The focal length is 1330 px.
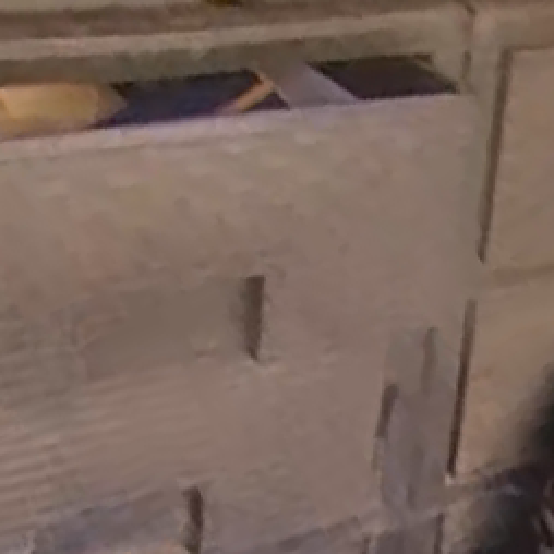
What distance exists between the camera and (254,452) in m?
0.73

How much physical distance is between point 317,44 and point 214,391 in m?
0.18

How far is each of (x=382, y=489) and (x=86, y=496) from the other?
192mm

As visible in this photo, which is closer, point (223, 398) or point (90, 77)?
point (90, 77)

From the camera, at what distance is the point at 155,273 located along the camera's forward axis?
581mm

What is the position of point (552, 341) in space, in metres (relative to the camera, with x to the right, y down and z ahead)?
(0.171, 0.041, 0.819)

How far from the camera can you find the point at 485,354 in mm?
798

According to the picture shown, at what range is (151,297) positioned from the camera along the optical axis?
23.25 inches

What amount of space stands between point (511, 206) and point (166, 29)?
0.24 meters

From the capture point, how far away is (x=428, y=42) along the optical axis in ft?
2.18

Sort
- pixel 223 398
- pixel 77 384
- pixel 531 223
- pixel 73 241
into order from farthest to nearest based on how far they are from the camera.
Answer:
pixel 531 223
pixel 223 398
pixel 77 384
pixel 73 241

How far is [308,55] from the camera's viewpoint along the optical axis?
2.089ft

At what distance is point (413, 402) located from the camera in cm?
77.5

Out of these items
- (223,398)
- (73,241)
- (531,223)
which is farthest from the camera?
(531,223)

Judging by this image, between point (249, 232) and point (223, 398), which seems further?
point (223, 398)

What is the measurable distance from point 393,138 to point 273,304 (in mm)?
103

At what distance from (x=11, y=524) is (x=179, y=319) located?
0.14 metres

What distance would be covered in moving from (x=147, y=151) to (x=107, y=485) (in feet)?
0.66

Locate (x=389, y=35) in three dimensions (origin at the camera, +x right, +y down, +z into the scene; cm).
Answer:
(5.5, -11.9, 65.1)

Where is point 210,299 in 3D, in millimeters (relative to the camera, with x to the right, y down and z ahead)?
(-30, 10, 616)

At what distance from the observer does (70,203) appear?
55.3 centimetres

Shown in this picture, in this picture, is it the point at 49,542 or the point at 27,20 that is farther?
the point at 49,542

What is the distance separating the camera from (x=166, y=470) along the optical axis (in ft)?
2.31
